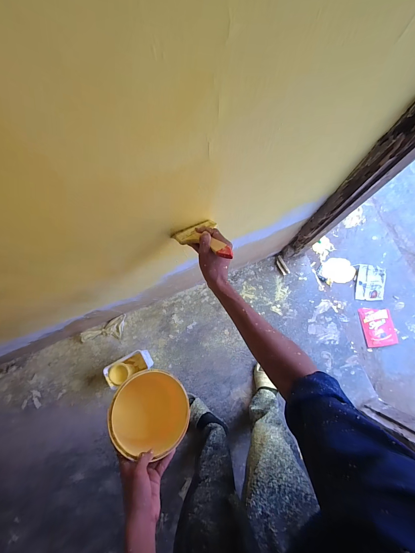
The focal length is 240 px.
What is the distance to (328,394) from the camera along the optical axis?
12.94 inches

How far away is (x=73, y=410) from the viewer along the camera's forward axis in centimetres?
118.6

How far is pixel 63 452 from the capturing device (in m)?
1.169

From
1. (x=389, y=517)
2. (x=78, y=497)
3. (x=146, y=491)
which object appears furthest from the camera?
(x=78, y=497)

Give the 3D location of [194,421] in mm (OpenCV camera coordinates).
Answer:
(-61, 683, 1104)

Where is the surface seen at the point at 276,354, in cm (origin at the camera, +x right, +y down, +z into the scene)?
(11.4, 13.2, 40.3)

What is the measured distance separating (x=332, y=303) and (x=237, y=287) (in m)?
0.485

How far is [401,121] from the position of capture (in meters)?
0.475

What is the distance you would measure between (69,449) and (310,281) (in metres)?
1.491

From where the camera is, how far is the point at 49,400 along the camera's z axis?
1.175 m

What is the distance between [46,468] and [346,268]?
6.069 ft

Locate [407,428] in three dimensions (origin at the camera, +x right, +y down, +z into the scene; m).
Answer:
(0.710, 0.545, 0.859)

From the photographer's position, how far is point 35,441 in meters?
1.169

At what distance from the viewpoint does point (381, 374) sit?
1178mm

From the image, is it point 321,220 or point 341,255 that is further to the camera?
point 341,255

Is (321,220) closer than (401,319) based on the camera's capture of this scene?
Yes

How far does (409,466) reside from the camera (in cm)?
22.0

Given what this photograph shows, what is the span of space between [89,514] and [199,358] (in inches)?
36.05

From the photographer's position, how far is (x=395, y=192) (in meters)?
1.411

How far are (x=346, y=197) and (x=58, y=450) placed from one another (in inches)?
65.35

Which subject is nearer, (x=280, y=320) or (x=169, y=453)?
(x=169, y=453)

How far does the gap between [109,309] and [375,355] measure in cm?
129.3

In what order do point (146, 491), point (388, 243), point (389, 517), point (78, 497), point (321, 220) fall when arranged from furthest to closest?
point (388, 243)
point (78, 497)
point (321, 220)
point (146, 491)
point (389, 517)
